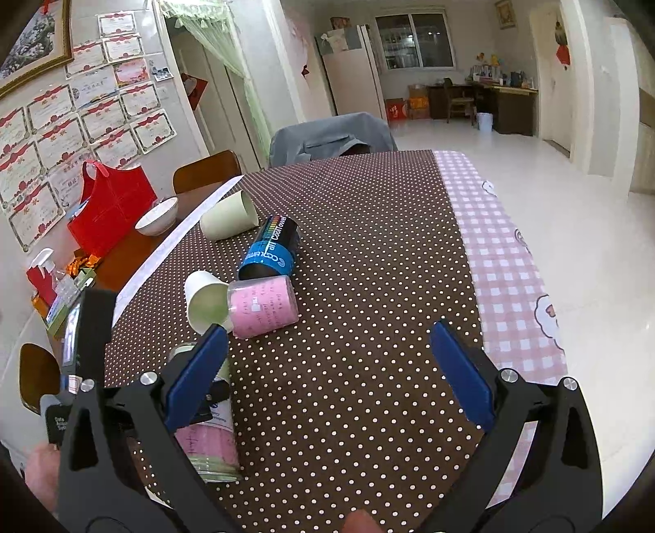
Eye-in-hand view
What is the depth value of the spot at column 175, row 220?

67.3 cm

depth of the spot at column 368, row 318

26.7 cm

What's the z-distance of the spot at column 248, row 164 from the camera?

237.2 cm

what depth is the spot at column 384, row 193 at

46.9 cm

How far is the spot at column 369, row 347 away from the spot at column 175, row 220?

69.8 cm

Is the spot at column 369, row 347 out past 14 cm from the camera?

Yes

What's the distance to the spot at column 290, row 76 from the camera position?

187.7 cm

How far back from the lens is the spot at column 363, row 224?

40.5 cm

